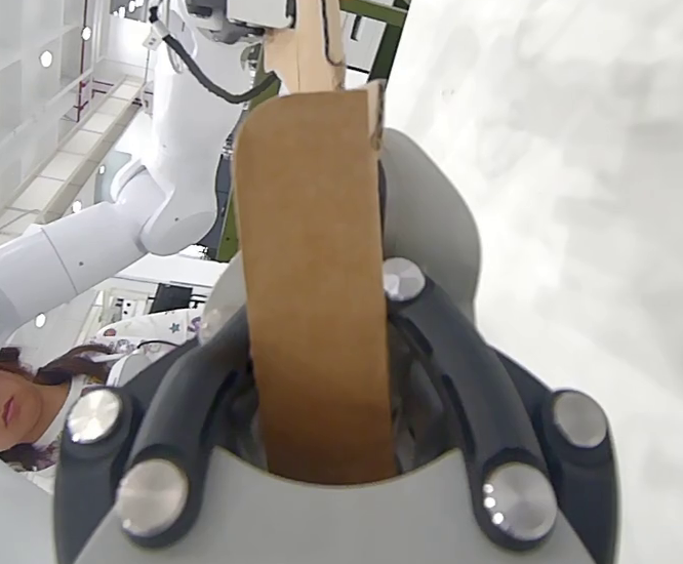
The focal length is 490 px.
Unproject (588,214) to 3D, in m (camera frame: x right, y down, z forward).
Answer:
(0.145, -0.038, 0.277)

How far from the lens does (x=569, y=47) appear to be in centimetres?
28.8

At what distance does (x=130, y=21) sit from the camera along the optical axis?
18.533 ft

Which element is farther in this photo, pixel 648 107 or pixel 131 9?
pixel 131 9

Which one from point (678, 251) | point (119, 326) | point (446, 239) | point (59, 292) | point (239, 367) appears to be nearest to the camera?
point (239, 367)

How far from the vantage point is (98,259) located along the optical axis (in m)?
0.55

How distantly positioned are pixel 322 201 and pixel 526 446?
0.152ft

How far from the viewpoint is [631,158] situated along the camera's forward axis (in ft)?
0.80

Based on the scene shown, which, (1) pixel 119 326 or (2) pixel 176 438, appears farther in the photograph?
(1) pixel 119 326

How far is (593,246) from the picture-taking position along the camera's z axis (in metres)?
0.27

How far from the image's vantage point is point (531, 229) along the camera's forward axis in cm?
33.2

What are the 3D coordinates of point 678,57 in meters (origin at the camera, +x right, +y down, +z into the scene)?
(0.167, -0.107, 0.210)

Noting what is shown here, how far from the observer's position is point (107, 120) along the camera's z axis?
597.7 cm

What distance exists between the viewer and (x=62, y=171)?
18.823 ft

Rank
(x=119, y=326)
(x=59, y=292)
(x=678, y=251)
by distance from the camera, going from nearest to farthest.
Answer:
(x=678, y=251) < (x=59, y=292) < (x=119, y=326)

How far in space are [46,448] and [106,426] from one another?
3.222ft

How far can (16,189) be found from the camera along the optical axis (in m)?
5.64

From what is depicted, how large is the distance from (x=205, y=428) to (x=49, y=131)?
6.96 m

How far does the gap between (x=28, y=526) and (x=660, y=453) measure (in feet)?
1.46

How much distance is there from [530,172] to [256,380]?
296 millimetres

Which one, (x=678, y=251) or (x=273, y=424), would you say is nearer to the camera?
(x=273, y=424)

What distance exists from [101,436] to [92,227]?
1.750 ft

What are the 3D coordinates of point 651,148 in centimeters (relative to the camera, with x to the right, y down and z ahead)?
(15.9, -6.5, 23.0)
